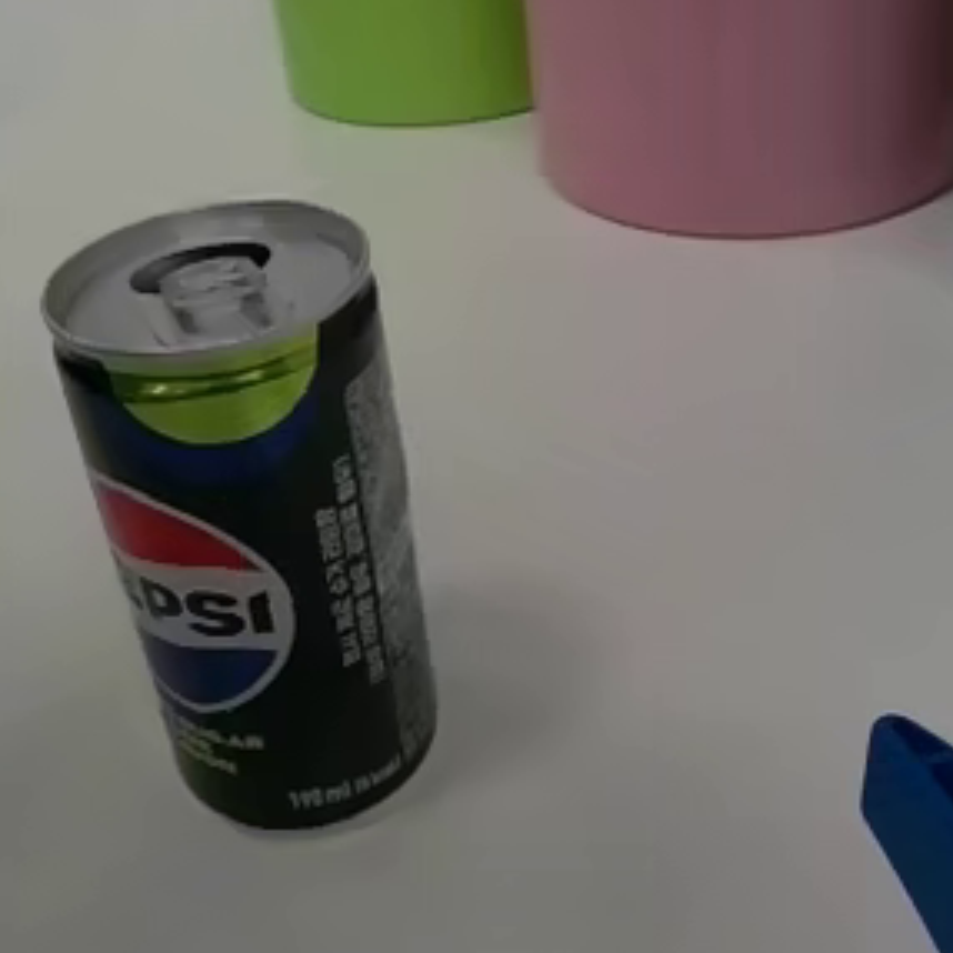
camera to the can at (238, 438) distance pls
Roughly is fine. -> About 19 cm
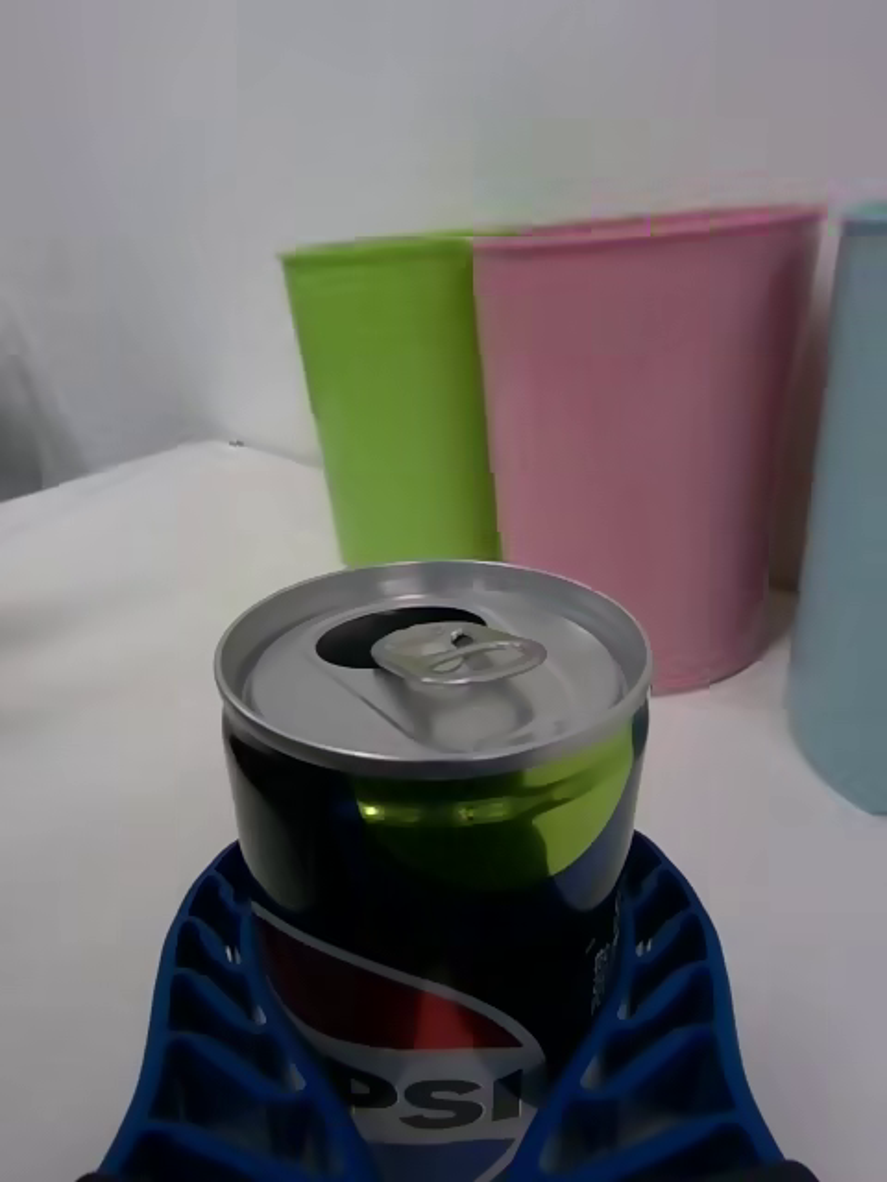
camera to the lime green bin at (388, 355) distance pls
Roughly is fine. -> About 41 cm
